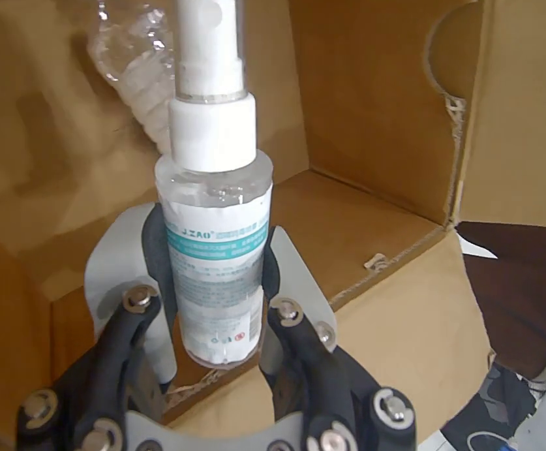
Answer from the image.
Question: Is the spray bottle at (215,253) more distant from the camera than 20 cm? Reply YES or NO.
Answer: NO

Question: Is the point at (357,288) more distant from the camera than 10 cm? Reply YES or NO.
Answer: YES

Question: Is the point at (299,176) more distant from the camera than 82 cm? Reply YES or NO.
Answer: NO

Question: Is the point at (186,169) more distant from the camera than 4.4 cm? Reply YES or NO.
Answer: YES

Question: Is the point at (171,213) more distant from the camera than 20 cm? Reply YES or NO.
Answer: NO

